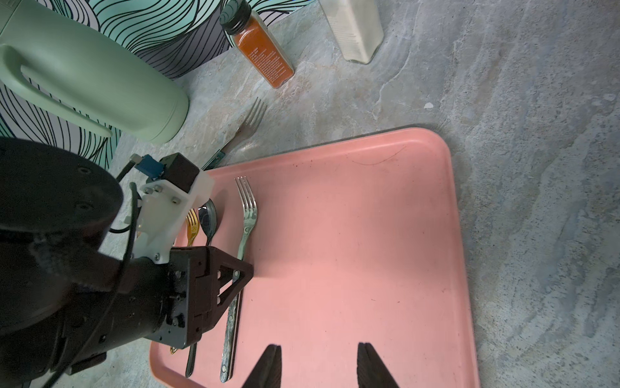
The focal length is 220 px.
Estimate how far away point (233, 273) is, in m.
0.239
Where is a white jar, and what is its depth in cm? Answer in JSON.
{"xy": [355, 29], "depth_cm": 23.6}
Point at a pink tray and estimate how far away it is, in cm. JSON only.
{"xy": [368, 235], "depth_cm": 20.7}
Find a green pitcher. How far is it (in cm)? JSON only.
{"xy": [93, 78], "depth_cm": 35.0}
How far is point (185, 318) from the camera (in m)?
0.178
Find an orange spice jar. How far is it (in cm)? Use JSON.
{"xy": [265, 57], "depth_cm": 29.7}
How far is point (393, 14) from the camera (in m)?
0.270
